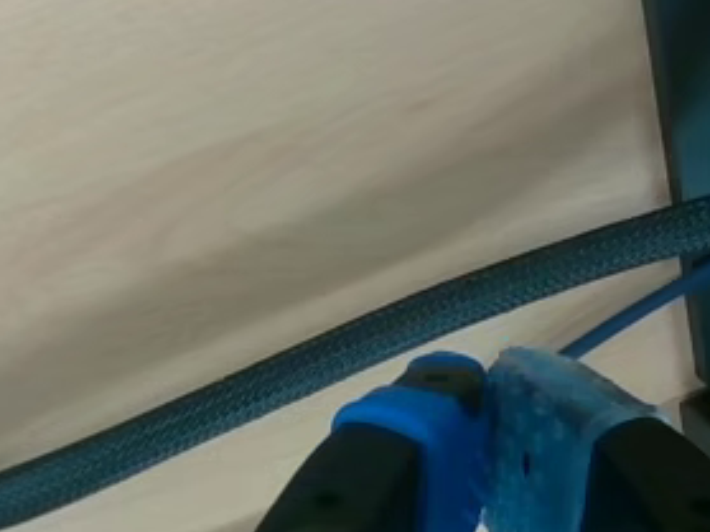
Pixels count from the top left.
> In three-dimensional space, how far apart are the spot at pixel x=31, y=182 and the spot at pixel x=8, y=398?
About 6.1 cm.
> How far is the spot at pixel x=179, y=174 away from the spot at pixel x=489, y=154?
About 8.6 cm.
> Tell me how far it is between the spot at pixel x=418, y=291 and the spot at pixel x=80, y=421.
About 10.3 cm.
> distance camera the spot at pixel x=418, y=291
About 29.3 cm.
> distance camera the spot at pixel x=179, y=174
About 27.2 cm.
> For this image, determine the depth of the spot at pixel x=31, y=182.
About 26.6 cm.
> depth from camera for the spot at pixel x=8, y=398
About 27.9 cm.
> How far away does the spot at pixel x=80, y=421 sit from the point where this was shot?
About 28.4 cm.
